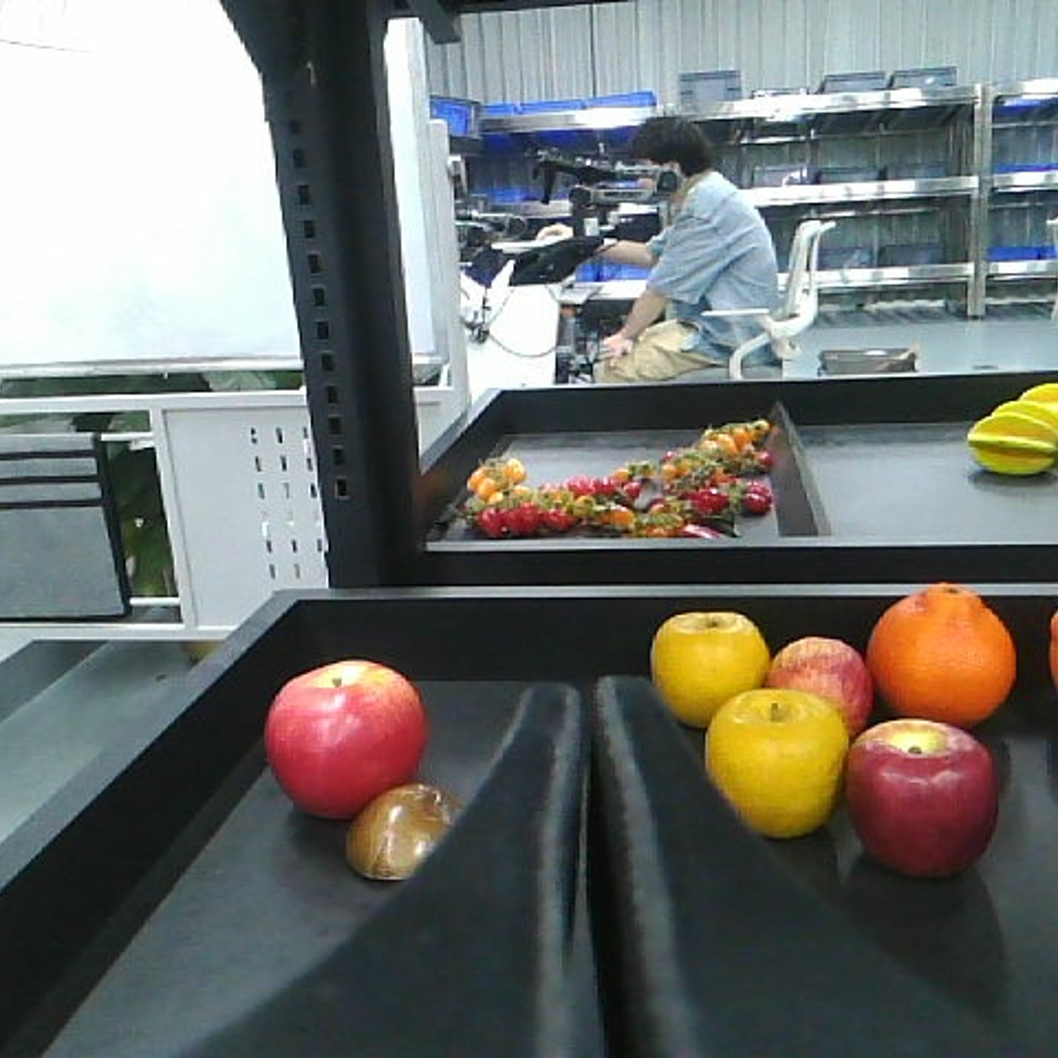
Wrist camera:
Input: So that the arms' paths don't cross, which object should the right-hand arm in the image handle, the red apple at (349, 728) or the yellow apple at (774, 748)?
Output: the yellow apple
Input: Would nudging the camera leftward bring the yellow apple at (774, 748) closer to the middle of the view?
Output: no
